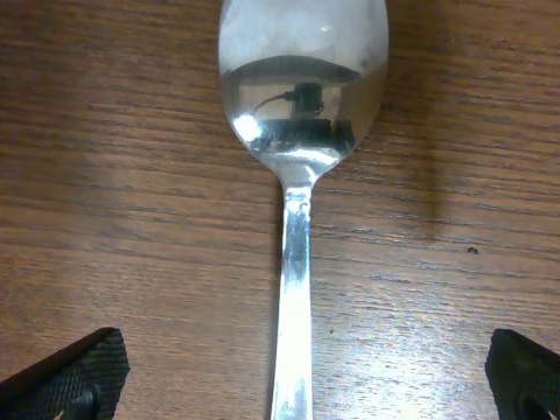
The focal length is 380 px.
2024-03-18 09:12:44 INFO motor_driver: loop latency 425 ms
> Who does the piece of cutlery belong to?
The photo can't tell me that.
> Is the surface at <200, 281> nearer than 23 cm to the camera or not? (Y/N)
Y
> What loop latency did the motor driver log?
425 ms
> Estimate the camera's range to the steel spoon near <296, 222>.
Around 11.3 cm.
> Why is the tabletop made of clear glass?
It isn't; it looks like brown wood grain.
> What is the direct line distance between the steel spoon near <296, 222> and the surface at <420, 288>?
Just about 4.7 cm.
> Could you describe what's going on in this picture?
A shiny metal spoon lies on a brown wood-grain surface, with its bowl toward the top of the view and its handle running down. Dark reflections show in the bowl, and two black gripper tips poke in at the lower left and right corners.
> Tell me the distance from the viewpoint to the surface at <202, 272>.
The depth is 12.5 cm.
